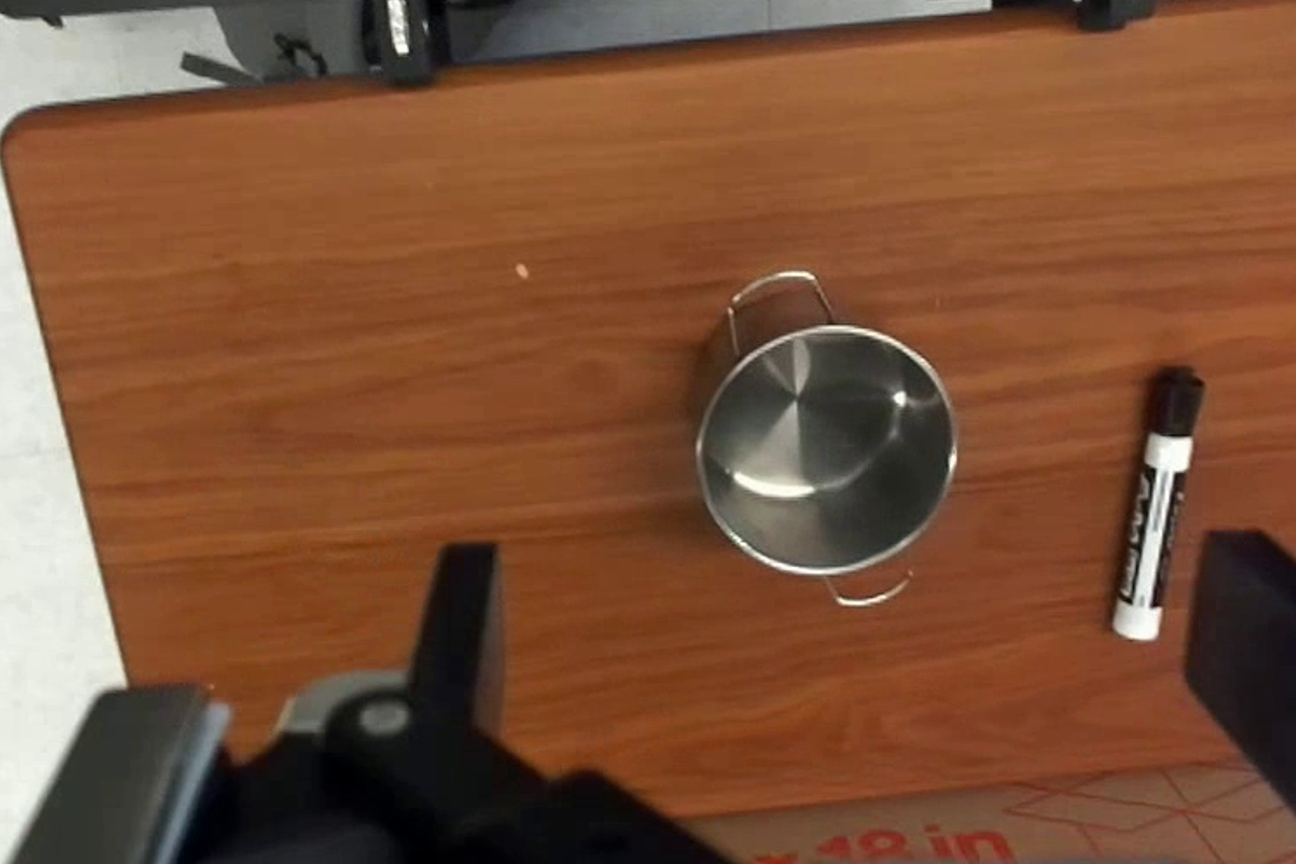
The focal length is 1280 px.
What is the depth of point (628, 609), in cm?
56.3
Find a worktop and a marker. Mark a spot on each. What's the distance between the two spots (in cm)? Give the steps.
Worktop: at (354, 345), depth ~ 51.7 cm
Marker: at (1155, 511), depth ~ 55.0 cm
Gap across the image ~ 34.6 cm
Depth gap = 55.0 - 51.7 = 3.3 cm
Distance = sqrt(gap across the image**2 + depth gap**2) = sqrt(34.6**2 + 3.3**2) = 34.8 cm
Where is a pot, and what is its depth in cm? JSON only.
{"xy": [827, 456], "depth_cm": 54.0}
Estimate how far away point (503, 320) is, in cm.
51.6
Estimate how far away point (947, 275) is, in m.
0.52
